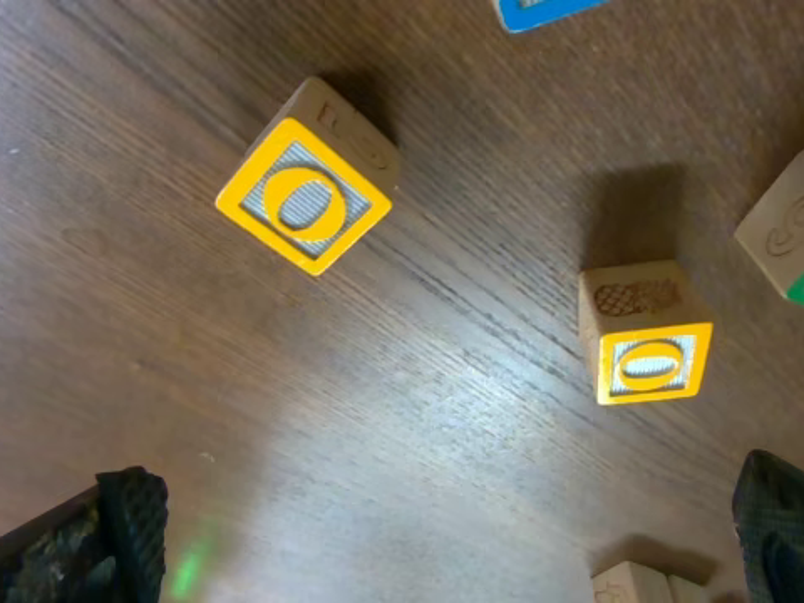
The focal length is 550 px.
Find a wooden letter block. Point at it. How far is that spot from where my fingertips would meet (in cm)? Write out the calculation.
Where the fingertips would meet: pixel (426, 495), depth ≈ 9.5 cm
Wooden letter block: pixel (645, 325), depth ≈ 14.8 cm
Forward = object depth - fingertip depth = 14.8 - 9.5 = 5.3 cm
Right of the fingertips ≈ 5.9 cm
Down from the fingertips ≈ -2.7 cm
Total distance = sqrt(forward^2 + right^2 + down^2) = sqrt(5.3^2 + 5.9^2 + (-2.7)^2) = 8.4 cm
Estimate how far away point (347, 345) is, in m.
0.194
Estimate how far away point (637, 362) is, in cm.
15.4
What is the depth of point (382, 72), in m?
0.135
